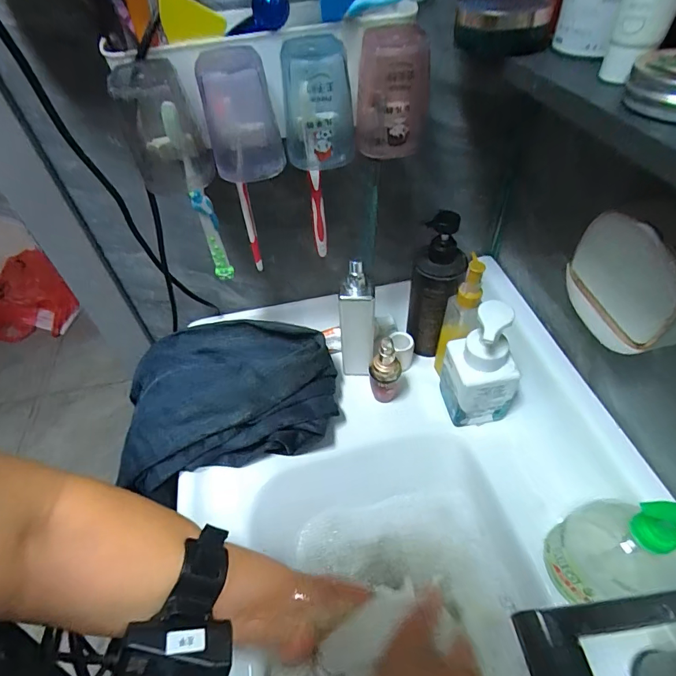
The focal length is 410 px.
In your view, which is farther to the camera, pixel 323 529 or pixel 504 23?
pixel 323 529

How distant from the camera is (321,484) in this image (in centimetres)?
50.8

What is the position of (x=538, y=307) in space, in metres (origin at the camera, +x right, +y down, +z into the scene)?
(0.272, -0.042, 0.554)

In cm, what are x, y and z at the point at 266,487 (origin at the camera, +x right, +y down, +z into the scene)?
(-8.7, 18.0, 49.3)

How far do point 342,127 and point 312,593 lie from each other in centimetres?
40.0

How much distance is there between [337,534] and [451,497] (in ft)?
0.491

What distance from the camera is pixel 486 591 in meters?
0.456

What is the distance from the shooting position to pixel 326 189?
0.508 metres

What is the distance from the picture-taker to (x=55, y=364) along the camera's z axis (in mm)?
1786

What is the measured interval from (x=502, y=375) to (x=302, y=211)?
1.054 ft

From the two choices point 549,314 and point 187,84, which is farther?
point 549,314

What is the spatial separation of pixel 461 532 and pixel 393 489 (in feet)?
0.307

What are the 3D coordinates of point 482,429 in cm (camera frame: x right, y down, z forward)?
(18.2, 11.5, 51.4)

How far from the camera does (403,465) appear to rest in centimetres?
52.6

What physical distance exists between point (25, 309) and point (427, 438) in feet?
7.038

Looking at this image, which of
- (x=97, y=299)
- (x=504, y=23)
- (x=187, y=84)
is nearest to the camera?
(x=504, y=23)

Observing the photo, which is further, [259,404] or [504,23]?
[259,404]

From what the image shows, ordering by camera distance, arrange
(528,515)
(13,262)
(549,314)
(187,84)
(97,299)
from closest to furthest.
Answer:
1. (187,84)
2. (528,515)
3. (549,314)
4. (97,299)
5. (13,262)

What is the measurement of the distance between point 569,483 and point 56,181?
0.676 meters

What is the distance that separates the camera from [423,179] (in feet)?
1.672

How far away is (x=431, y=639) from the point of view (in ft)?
1.036

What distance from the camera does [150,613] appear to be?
0.282 m

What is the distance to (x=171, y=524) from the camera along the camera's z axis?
320 millimetres
